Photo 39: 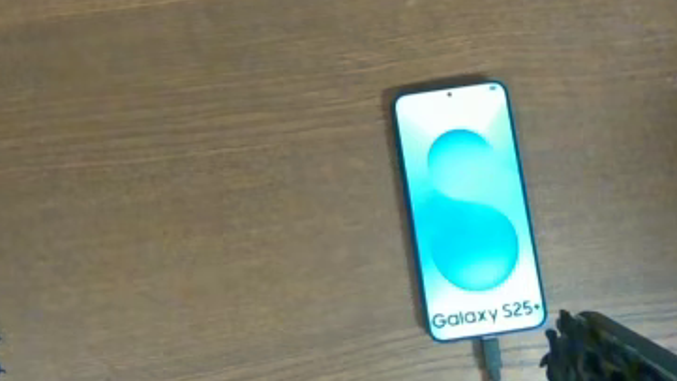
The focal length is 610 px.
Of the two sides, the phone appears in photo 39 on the right.
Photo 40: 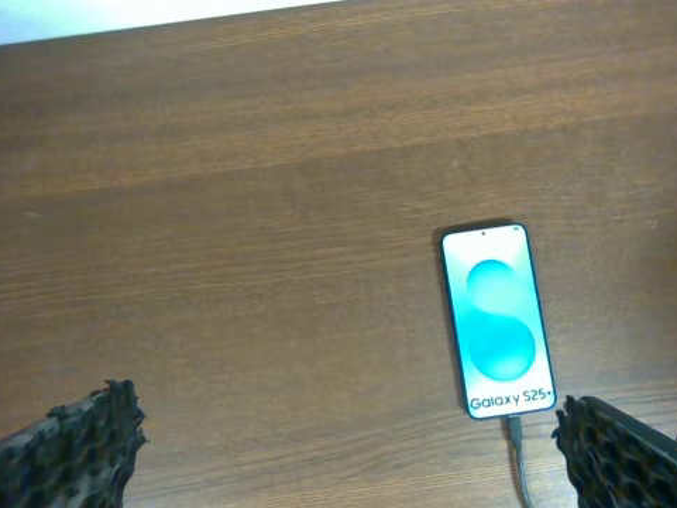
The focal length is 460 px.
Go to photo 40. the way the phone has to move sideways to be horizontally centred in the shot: left.
